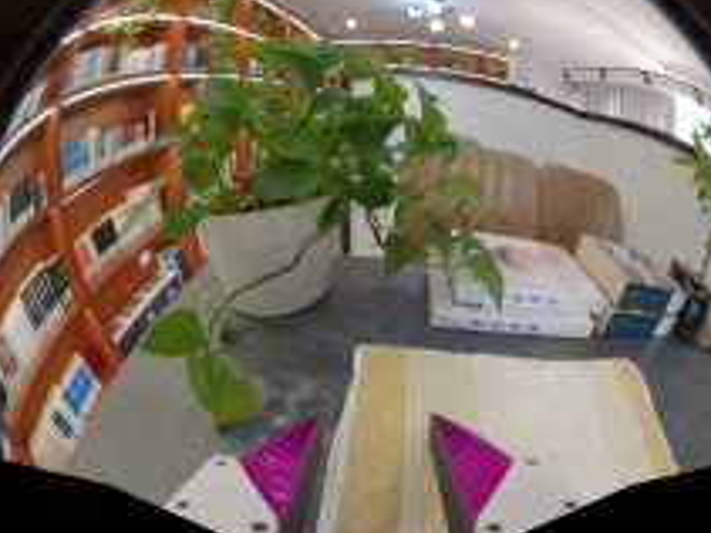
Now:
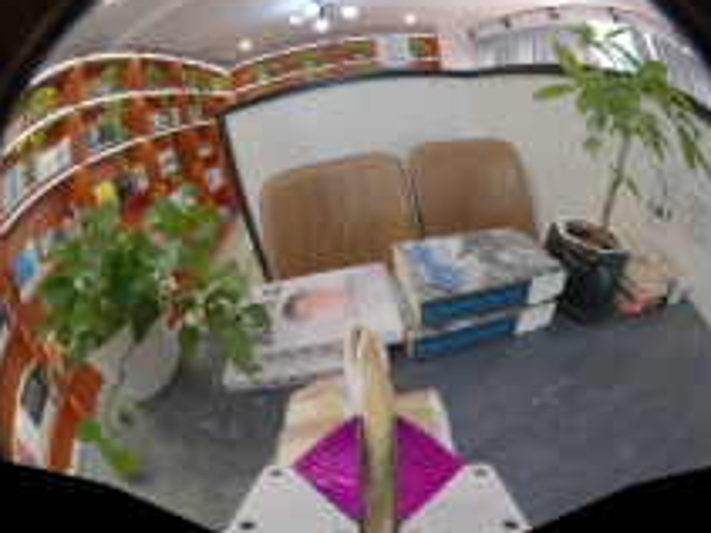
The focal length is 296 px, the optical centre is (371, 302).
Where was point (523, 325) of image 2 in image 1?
[659, 328]
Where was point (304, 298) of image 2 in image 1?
[513, 253]
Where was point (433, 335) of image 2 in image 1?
[623, 314]
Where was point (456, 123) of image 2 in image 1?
[561, 154]
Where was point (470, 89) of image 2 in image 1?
[579, 128]
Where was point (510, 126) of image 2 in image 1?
[612, 173]
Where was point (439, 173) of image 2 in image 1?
[560, 193]
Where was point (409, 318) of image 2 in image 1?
[605, 296]
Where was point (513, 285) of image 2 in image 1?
[665, 291]
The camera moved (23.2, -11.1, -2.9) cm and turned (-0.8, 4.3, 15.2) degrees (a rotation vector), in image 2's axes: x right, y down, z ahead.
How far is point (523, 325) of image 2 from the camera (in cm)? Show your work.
In image 1: (659, 328)
Lens distortion: too large to triangulate
Estimated depth ≈ 35.2 cm
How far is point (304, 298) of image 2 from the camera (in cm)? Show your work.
In image 1: (513, 253)
Lens distortion: too large to triangulate
Estimated depth ≈ 40.4 cm
